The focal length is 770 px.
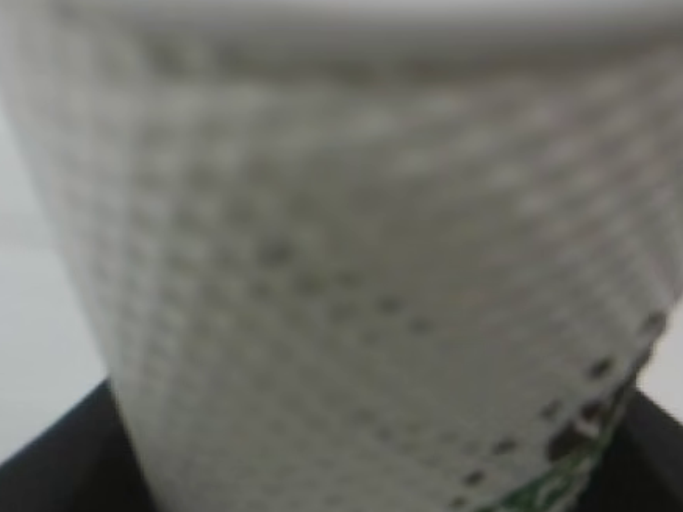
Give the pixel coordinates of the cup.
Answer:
(364, 292)

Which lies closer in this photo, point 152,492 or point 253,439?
point 253,439

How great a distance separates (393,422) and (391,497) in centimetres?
1.0

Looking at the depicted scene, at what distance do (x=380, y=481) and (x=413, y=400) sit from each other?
0.42 inches

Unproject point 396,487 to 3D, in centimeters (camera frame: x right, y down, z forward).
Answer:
(0.5, 2.1, 7.1)

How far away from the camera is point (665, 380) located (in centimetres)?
35.1

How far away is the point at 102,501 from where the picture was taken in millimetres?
89

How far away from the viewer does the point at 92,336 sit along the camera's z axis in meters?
0.374

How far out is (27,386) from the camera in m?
0.348

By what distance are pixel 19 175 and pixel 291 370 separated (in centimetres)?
47.5

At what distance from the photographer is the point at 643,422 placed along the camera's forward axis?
9.4 cm

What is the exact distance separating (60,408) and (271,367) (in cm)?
30.4

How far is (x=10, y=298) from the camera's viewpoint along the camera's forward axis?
15.52 inches

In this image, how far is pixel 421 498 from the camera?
73 mm

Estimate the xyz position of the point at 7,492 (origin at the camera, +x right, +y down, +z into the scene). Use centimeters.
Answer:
(-3.4, 2.4, 8.1)

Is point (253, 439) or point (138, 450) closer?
point (253, 439)

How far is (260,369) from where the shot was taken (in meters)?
0.063
